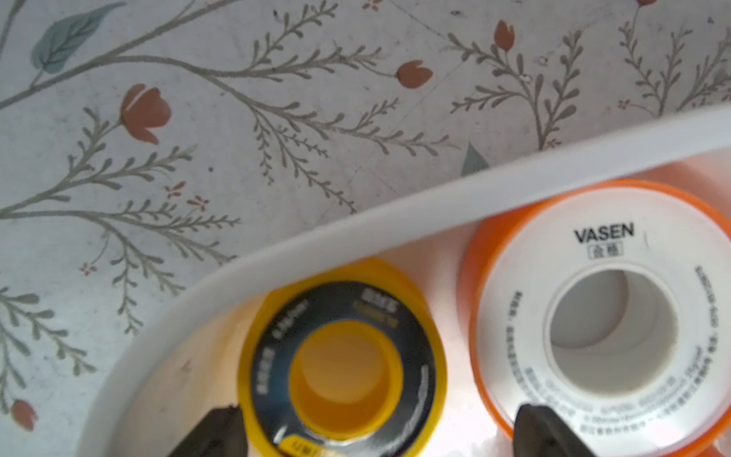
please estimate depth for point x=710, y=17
~4.2 inches.
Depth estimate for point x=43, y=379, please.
~5.8 inches.
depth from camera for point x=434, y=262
~5.0 inches.
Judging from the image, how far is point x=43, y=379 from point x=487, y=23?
~6.6 inches.
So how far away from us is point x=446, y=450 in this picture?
~5.2 inches.
